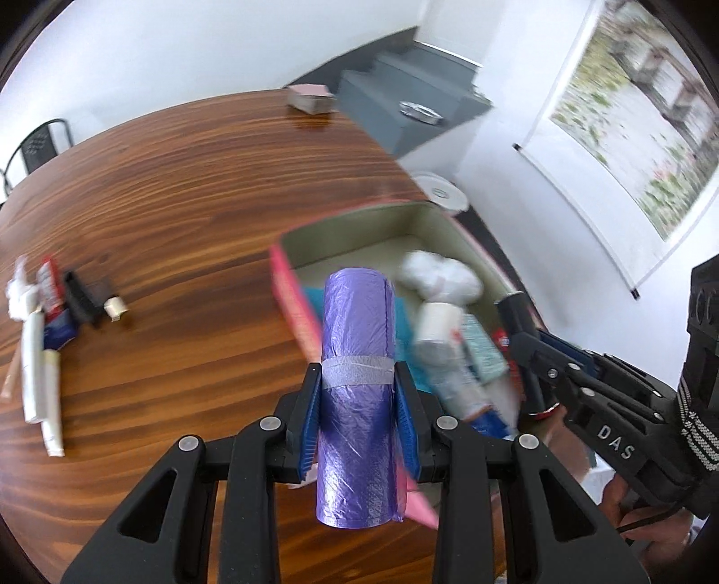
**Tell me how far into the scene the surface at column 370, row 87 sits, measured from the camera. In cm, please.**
124.8 cm

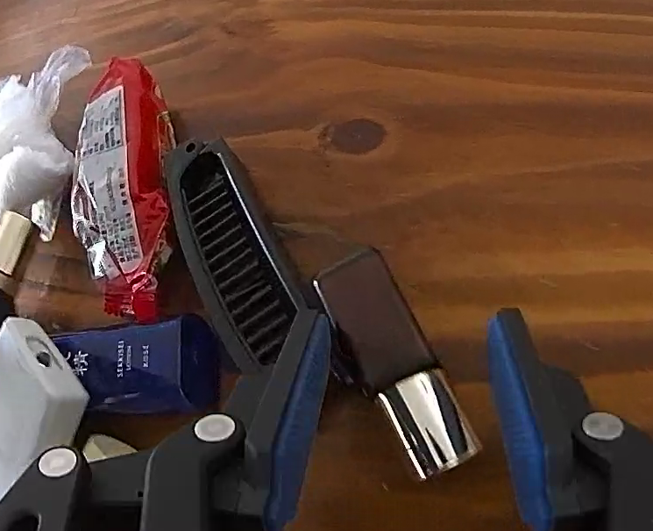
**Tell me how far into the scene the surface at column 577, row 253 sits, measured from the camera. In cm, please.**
13.7 cm

